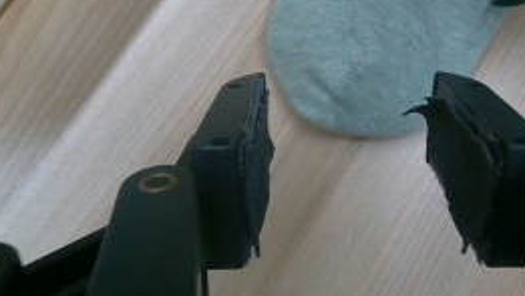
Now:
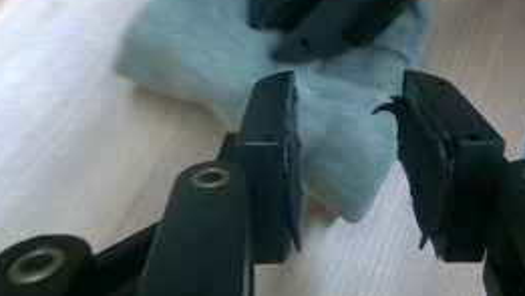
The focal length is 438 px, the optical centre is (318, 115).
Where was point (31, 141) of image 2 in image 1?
out of view
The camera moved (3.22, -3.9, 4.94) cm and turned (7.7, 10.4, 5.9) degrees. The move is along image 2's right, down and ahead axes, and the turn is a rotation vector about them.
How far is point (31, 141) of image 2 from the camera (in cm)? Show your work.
Match in image 1: out of view, so can't triangulate
Depth by eye ≈ 11.9 cm
